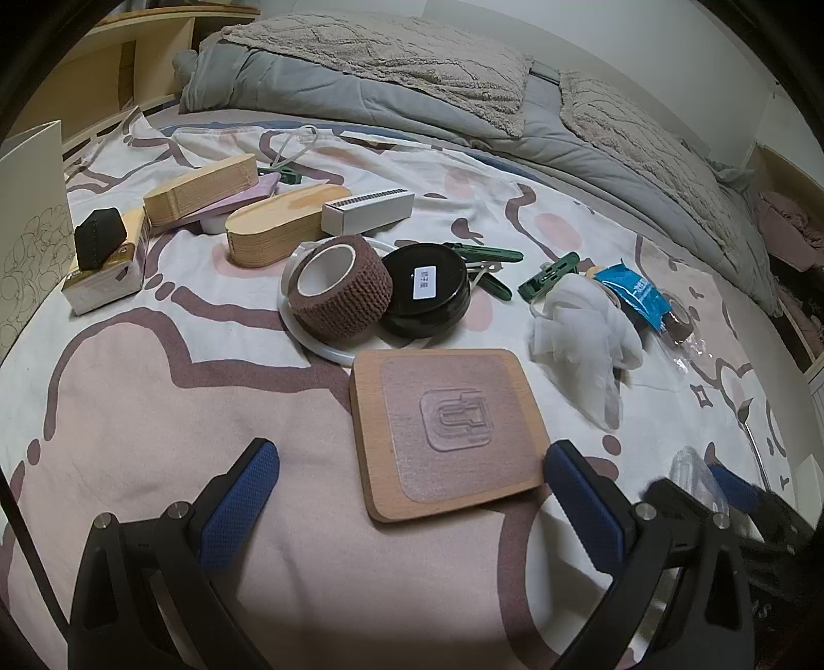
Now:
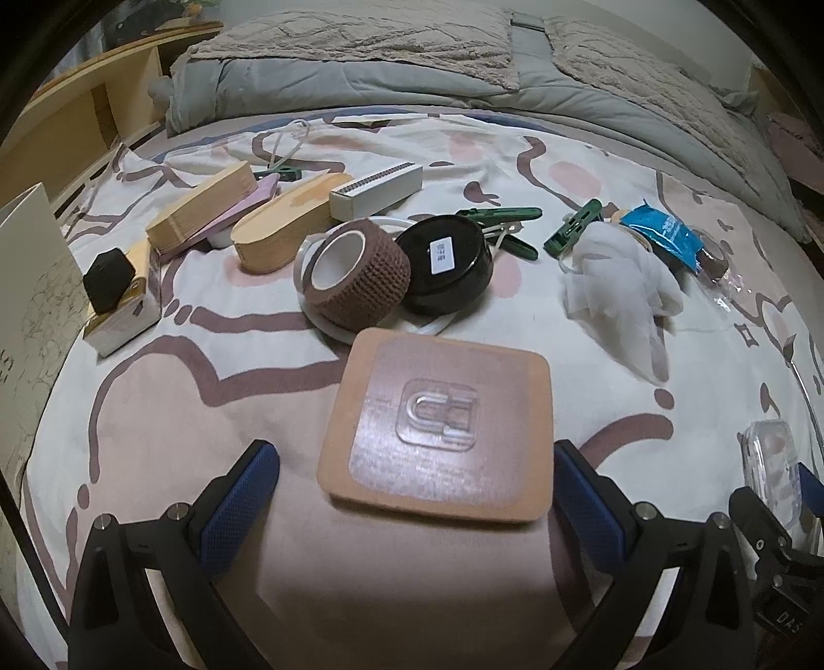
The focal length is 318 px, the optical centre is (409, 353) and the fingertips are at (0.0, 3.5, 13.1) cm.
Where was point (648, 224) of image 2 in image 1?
[620, 282]
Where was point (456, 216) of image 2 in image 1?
[443, 247]
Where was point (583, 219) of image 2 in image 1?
[560, 269]
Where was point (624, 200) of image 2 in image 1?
[601, 257]
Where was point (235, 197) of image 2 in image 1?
[235, 187]
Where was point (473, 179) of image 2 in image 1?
[462, 215]
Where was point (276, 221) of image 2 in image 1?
[271, 220]
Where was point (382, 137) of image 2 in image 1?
[383, 160]
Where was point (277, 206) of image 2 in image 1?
[274, 205]
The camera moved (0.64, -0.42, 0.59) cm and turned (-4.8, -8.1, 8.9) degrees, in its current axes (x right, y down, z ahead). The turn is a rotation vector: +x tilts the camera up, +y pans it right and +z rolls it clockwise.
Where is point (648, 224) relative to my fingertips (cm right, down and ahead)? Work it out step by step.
Match in image 1: (620, 282)
Lens distortion: too large to triangulate
Depth by eye ≈ 16.3 cm
Right of the camera ≈ 16.9 cm
Down from the camera ≈ -9.2 cm
Offset = (right, down, depth) - fingertips = (16.9, -9.2, 16.3) - (0.0, 3.5, 13.1) = (16.9, -12.7, 3.2) cm
Would closing now pinch that exact spot? no
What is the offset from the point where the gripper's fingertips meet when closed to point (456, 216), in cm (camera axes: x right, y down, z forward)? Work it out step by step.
Match in image 1: (443, 247)
Lens distortion: too large to triangulate
Depth by eye ≈ 13.6 cm
Right of the camera ≈ 2.2 cm
Down from the camera ≈ -6.4 cm
Offset = (right, down, depth) - fingertips = (2.2, -6.4, 13.6) - (0.0, 3.5, 13.1) = (2.2, -9.9, 0.5) cm
Would closing now pinch that exact spot? no
